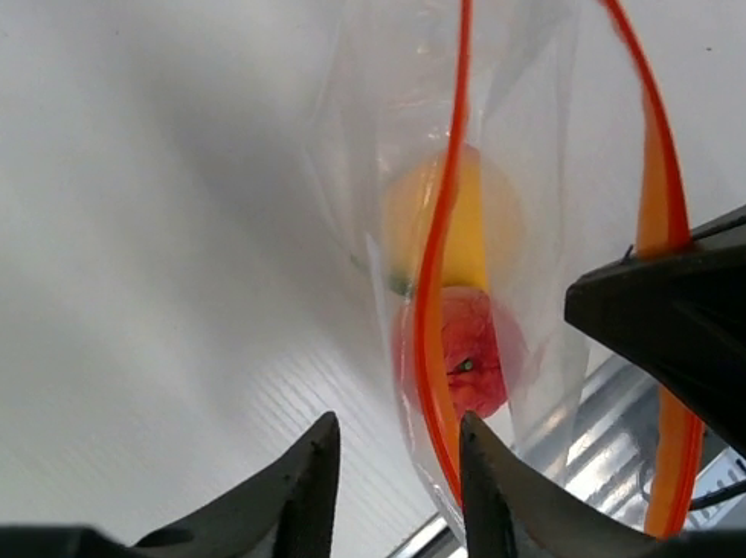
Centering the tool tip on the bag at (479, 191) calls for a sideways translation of 0.05 m right.
